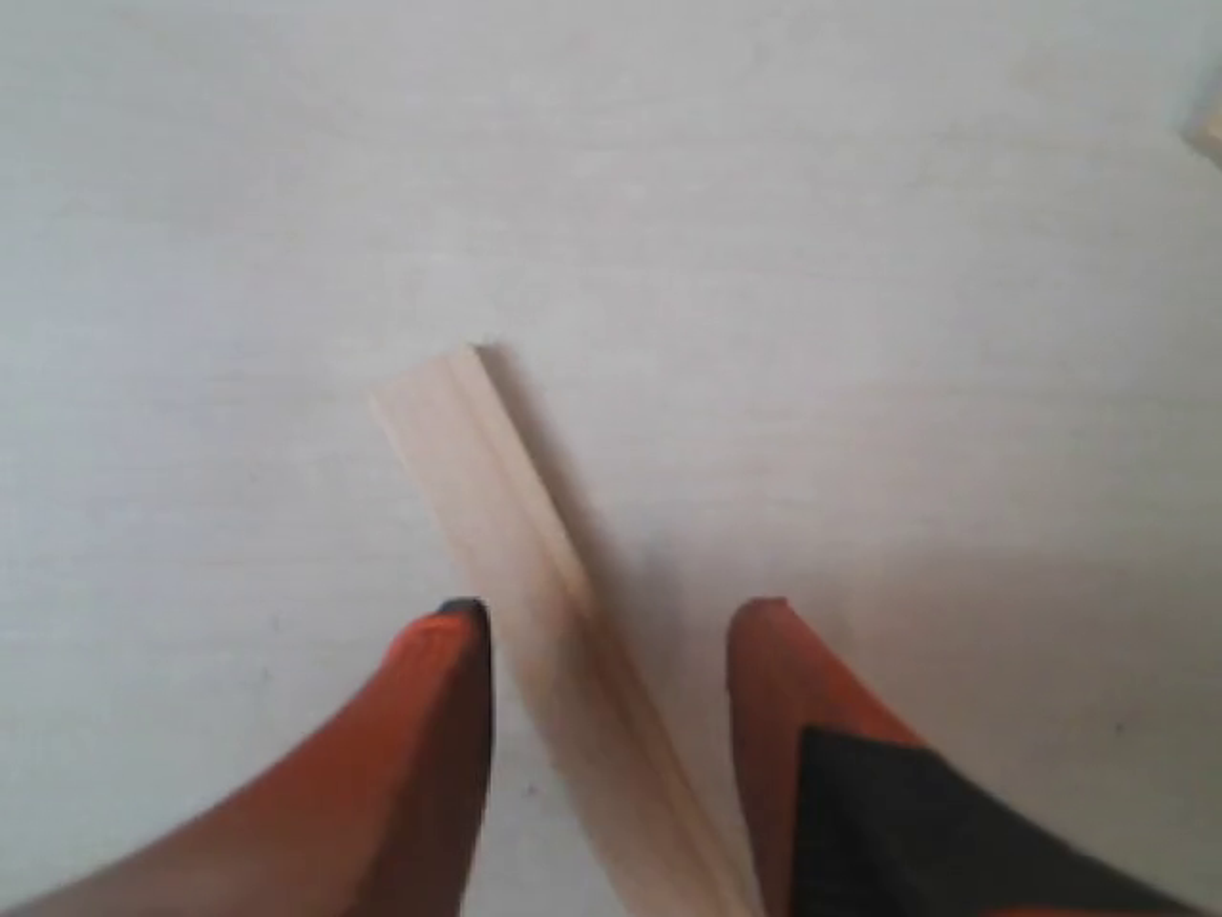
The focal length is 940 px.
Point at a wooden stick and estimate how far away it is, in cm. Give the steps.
Position in the image: (443, 415)
Edge pixels: (516, 674), (611, 627)
Span in the image = sqrt((611 - 516)^2 + (674 - 627)^2) = 106 px
Actual span ≈ 1.6 cm
Distance from the camera = focal length * actual span / span in the image = 940 * 1.6 / 106 = 14.2 cm
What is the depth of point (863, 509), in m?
0.15
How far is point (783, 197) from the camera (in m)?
0.15
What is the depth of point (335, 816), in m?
0.07
